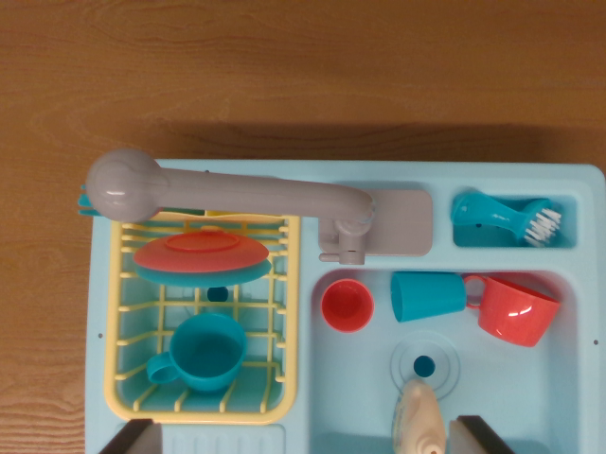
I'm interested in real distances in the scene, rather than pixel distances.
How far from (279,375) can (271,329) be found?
5.8 centimetres

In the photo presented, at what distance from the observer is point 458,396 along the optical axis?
1.611ft

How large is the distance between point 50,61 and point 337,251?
1.142 ft

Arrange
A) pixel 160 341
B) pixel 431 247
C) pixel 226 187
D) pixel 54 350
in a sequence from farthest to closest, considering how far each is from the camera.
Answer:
pixel 54 350 → pixel 160 341 → pixel 431 247 → pixel 226 187

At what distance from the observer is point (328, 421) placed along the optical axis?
48.8 centimetres

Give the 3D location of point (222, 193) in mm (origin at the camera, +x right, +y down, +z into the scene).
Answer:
(-38, -18, 261)

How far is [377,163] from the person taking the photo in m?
0.45

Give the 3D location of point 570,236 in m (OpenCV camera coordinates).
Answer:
(0.201, 0.003, 0.445)

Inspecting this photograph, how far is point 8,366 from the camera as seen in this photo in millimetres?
534

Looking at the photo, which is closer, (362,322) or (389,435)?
(362,322)

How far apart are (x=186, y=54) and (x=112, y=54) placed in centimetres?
7.0

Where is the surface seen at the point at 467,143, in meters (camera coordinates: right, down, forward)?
(0.150, -0.084, 0.542)

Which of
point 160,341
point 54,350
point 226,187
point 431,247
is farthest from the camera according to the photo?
point 54,350

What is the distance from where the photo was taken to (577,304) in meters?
0.44

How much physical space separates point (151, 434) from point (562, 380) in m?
0.40

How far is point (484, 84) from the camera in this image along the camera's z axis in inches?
21.42

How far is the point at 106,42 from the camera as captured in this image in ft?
1.82

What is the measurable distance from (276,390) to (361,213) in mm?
205

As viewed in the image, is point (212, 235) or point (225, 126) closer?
point (212, 235)

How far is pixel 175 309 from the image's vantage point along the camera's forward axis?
490 mm

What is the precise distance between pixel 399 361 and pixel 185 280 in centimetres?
21.3

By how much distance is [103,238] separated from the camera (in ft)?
1.45
